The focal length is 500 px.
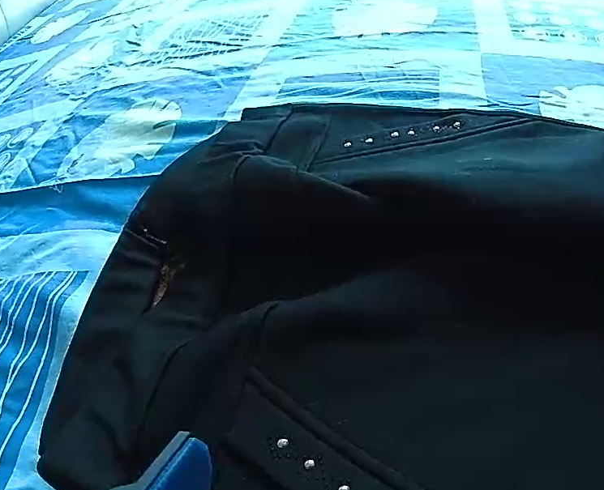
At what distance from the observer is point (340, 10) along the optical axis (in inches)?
22.73

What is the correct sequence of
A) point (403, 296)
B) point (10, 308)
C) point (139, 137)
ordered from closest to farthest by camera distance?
point (403, 296)
point (10, 308)
point (139, 137)

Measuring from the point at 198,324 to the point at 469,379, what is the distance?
0.440ft

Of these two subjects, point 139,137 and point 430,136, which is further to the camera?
point 139,137

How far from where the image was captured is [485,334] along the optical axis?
0.212 m

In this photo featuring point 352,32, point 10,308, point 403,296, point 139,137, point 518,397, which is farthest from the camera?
point 352,32

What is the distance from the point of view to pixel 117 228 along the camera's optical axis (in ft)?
1.136

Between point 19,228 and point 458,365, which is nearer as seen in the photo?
point 458,365

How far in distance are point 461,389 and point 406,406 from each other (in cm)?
2.5

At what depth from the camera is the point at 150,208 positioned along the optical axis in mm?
292

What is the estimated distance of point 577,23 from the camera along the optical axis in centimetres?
48.4

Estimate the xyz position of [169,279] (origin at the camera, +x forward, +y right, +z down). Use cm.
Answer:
(28.0, -7.7, 1.8)

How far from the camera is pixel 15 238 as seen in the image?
0.371 m

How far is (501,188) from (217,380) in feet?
0.553

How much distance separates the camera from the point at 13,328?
0.294 meters

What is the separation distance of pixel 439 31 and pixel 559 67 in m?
0.143

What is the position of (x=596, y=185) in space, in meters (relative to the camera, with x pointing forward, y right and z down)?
(0.235, 0.156, -0.035)

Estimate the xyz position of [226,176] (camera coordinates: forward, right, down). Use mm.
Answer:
(290, -45, -40)

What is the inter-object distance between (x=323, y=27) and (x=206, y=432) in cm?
48.2

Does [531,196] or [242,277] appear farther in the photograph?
[242,277]

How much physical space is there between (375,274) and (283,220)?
0.060 metres

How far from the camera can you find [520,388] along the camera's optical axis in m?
0.190

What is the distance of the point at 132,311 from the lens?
25.7 cm
